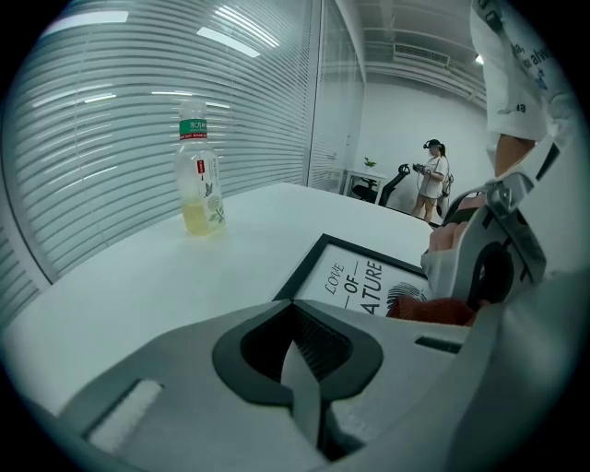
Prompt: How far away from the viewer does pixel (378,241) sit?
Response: 26.3 centimetres

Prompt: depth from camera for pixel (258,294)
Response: 14.3 centimetres

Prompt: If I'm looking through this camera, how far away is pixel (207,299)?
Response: 12.9 centimetres

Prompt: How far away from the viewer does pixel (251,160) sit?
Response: 46.3 centimetres

